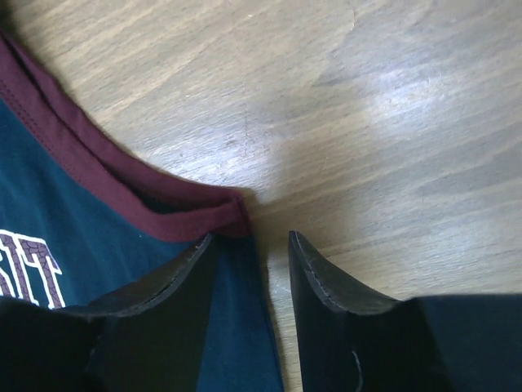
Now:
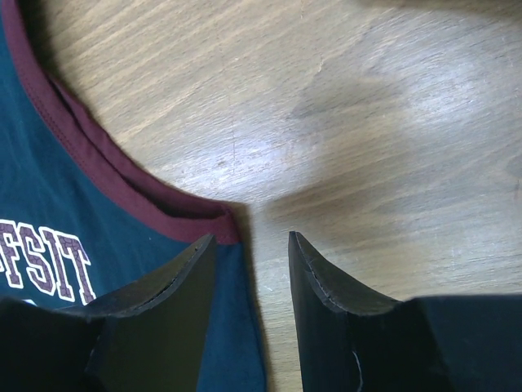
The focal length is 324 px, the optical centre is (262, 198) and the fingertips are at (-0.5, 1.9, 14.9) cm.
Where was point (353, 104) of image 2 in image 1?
[392, 67]
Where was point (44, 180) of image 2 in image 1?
[1, 171]
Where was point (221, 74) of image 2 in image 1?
[231, 35]
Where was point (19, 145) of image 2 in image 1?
out of view
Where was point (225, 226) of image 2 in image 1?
[233, 218]
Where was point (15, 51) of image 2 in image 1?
out of view
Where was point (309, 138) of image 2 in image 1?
[338, 110]
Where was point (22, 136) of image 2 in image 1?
out of view
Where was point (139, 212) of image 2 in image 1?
[124, 208]
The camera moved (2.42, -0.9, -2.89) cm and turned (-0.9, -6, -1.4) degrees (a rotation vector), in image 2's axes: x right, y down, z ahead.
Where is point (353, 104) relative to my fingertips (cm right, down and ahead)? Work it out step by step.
Same point in image 1: (392, 67)
Lens distortion: small
Corrected for the turn = (392, 67) rotated by (0.9, 6, 1.4) degrees = (438, 58)
Disparity in x = 438 - 353 = 85 px
Pixels from centre = 438 - 262 = 176 px
Depth = (focal length × move right - pixels from centre × move ahead) / disparity = (324 × 2.42 - 176 × (-2.89)) / 85 = (784.08 - (-508.64)) / 85 = 1292.72 / 85 = 15.2 cm
Right of the camera = (x - centre x) × depth / focal length = (353 - 262) × 15.2 / 324 = 4.3 cm
Down from the camera = (y - centre y) × depth / focal length = (104 - 198) × 15.2 / 324 = -4.4 cm
Offset = (right, down, depth) - fingertips = (4.3, -4.4, 15.2) - (-0.5, 1.9, 14.9) = (4.8, -6.3, 0.3) cm
Between the fingers? no
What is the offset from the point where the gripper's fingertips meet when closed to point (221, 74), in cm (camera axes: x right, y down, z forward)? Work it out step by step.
Same point in image 1: (231, 35)
Lens distortion: small
Corrected for the turn = (231, 35) rotated by (0.9, 6, 1.4) degrees = (269, 29)
Disparity in x = 269 - 221 = 48 px
Pixels from centre = 269 - 262 = 7 px
Depth = (focal length × move right - pixels from centre × move ahead) / disparity = (324 × 2.42 - 7 × (-2.89)) / 48 = (784.08 - (-20.23)) / 48 = 804.31 / 48 = 16.8 cm
Right of the camera = (x - centre x) × depth / focal length = (221 - 262) × 16.8 / 324 = -2.1 cm
Down from the camera = (y - centre y) × depth / focal length = (74 - 198) × 16.8 / 324 = -6.4 cm
Offset = (right, down, depth) - fingertips = (-2.1, -6.4, 16.8) - (-0.5, 1.9, 14.9) = (-1.6, -8.3, 1.9) cm
Between the fingers? no
